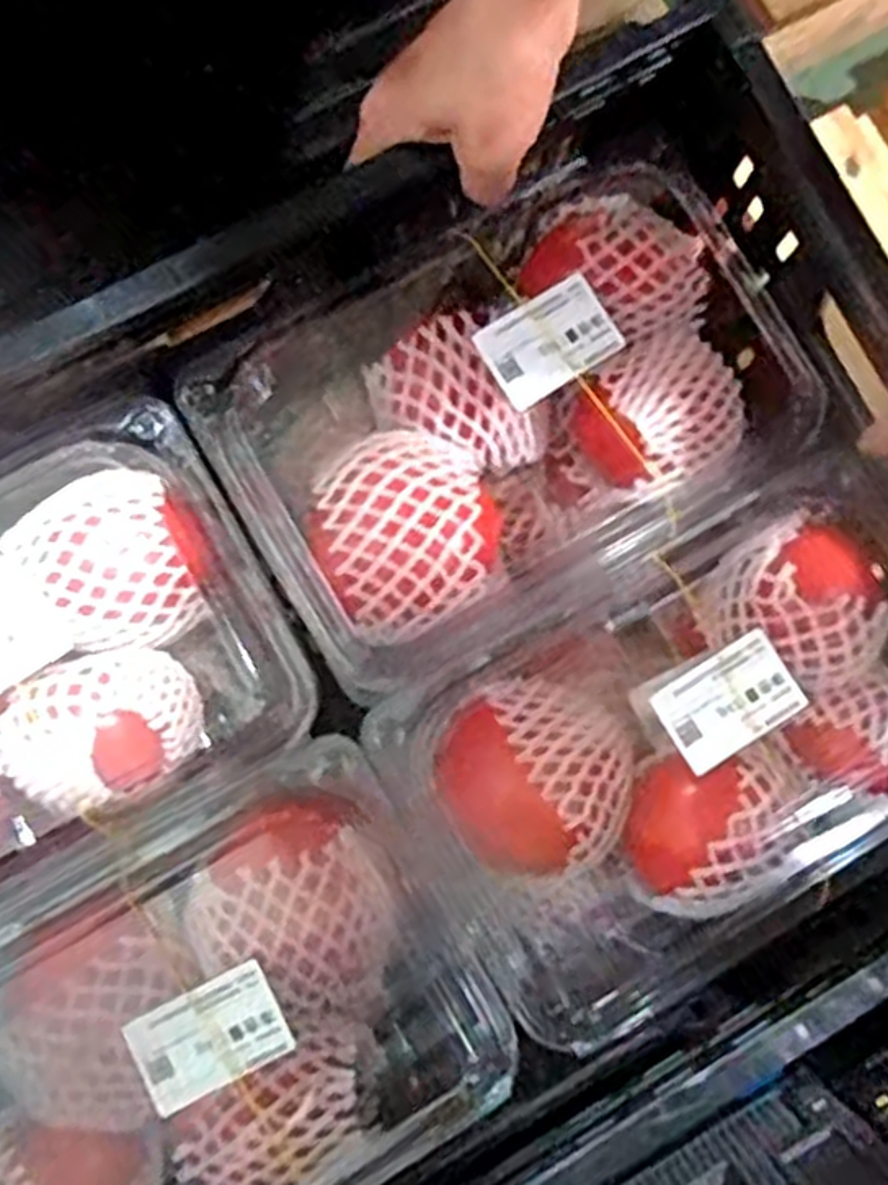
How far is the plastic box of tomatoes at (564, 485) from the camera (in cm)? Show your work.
Edges: (264, 560), (769, 297)
Actual size ≈ 28.3 cm
Size in pixels = sqrt((769 - 264)^2 + (560 - 297)^2) = 569 px
Focal length ≈ 1030 px
Depth = focal length * actual size / size in pixels = 1030 * 28.3 / 569 = 51.2 cm
